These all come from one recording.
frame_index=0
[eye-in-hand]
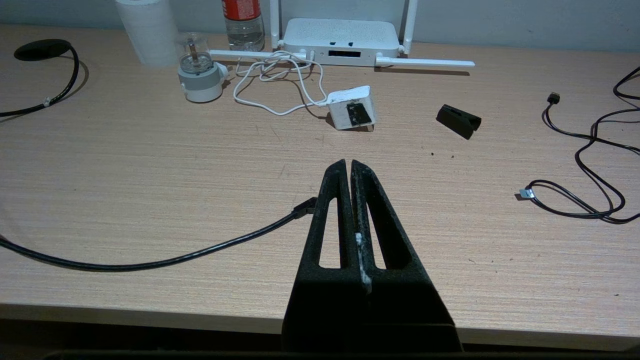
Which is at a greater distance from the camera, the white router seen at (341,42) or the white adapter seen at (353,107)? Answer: white router
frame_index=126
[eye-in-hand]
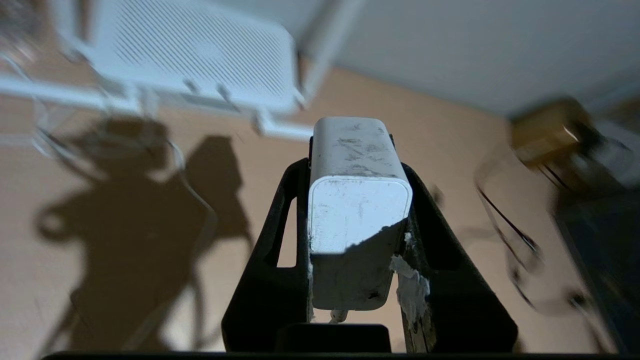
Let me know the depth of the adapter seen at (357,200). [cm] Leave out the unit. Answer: 9.5
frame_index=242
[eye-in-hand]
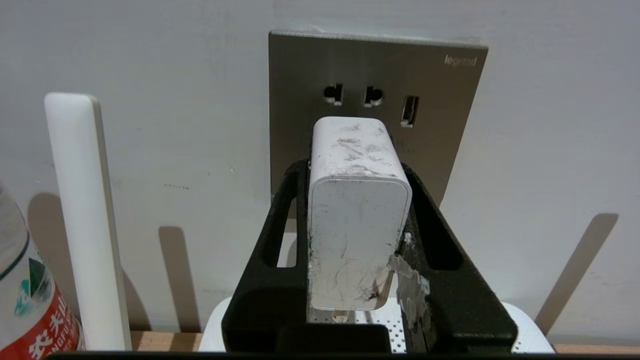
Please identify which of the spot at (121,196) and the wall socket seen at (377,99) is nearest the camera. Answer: wall socket seen at (377,99)
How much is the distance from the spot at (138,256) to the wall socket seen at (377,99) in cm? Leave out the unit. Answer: 16.2
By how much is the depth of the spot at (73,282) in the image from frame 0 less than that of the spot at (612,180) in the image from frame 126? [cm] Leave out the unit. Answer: 35.7
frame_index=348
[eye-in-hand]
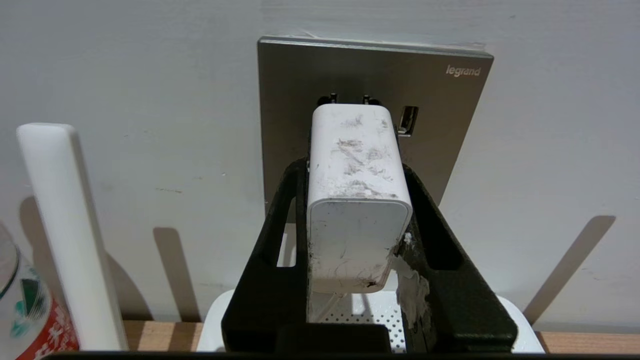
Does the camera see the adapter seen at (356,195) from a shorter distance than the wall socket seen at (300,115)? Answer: yes
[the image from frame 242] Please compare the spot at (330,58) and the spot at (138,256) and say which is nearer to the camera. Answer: spot at (330,58)
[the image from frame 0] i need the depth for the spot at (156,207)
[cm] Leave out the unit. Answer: 35.7
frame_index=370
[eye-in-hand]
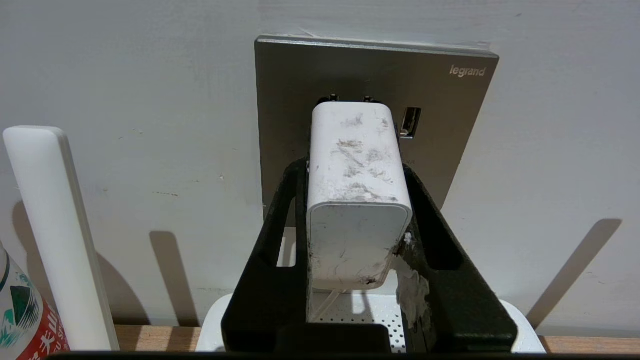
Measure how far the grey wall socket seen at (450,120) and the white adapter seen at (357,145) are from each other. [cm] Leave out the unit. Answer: 4.7
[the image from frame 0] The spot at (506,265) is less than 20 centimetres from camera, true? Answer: no
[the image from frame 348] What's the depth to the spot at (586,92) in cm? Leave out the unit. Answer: 13.2
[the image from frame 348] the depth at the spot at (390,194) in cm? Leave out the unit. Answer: 9.2
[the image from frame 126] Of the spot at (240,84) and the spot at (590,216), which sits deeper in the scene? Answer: spot at (590,216)
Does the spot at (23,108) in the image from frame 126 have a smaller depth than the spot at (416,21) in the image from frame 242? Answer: no
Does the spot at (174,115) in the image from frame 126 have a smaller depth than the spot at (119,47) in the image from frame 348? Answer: no
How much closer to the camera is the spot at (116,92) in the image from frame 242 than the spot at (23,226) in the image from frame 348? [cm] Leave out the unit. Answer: 3.2
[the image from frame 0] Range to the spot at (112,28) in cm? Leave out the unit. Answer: 66.5
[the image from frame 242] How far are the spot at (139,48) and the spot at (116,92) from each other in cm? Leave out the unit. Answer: 2.3
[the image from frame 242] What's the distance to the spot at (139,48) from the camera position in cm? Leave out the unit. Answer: 13.2
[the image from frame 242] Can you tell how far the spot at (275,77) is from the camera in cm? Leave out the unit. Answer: 13.0
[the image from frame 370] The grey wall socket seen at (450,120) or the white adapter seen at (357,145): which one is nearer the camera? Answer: white adapter
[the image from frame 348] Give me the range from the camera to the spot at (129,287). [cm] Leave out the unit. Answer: 21.0
